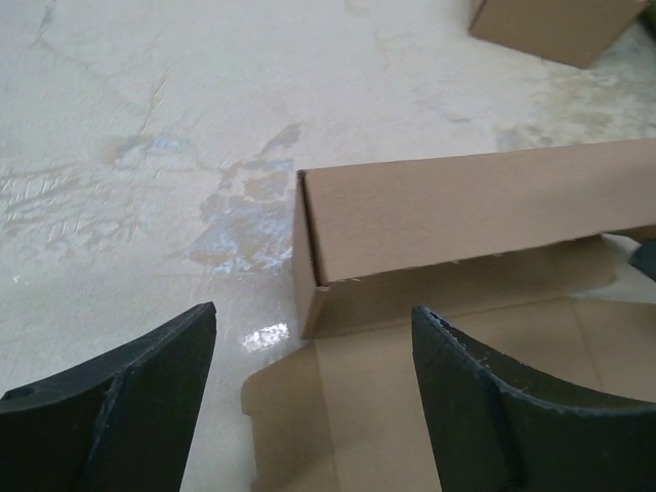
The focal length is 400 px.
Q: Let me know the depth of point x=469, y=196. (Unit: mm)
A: Around 163 mm.
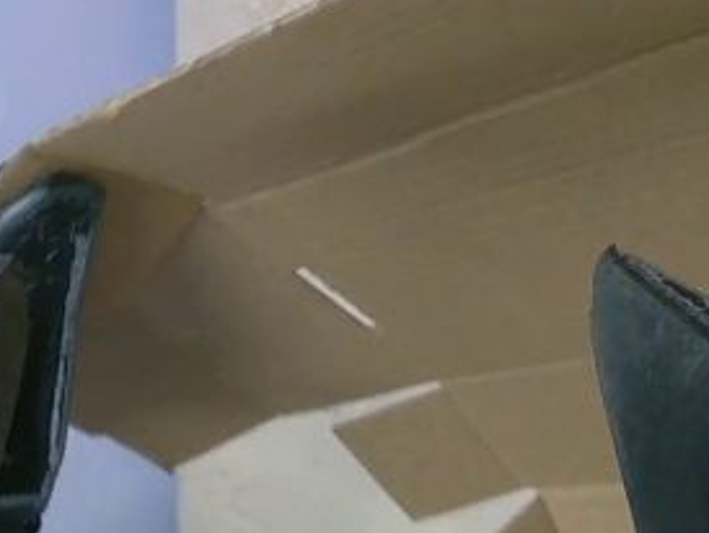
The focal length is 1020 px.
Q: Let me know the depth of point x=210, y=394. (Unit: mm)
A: Around 282 mm.
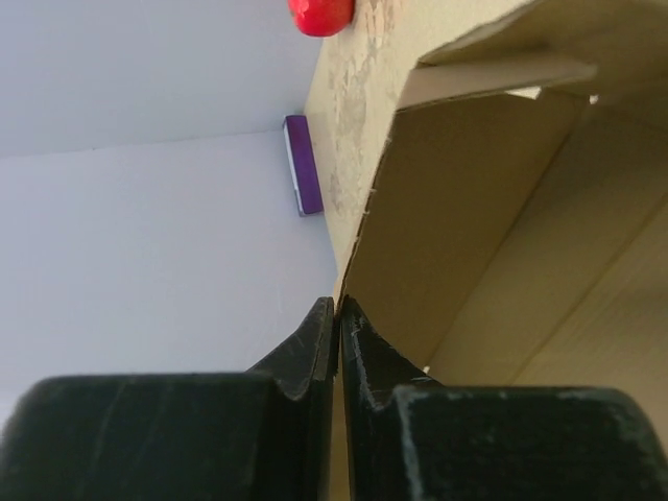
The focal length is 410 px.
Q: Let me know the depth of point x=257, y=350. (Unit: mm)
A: Around 749 mm.
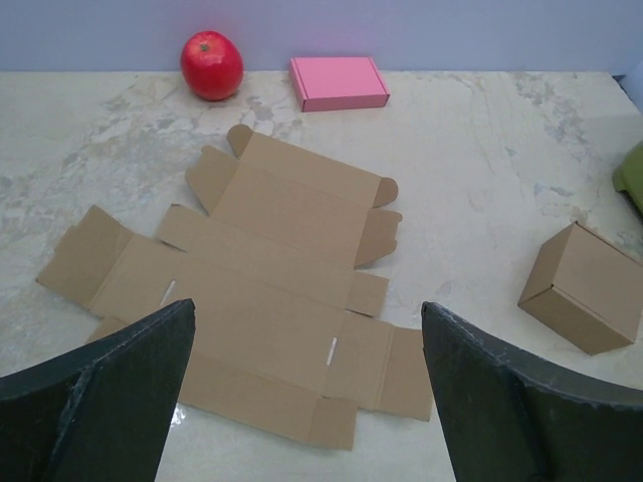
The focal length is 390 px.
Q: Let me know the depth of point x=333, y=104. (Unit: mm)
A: Around 549 mm.
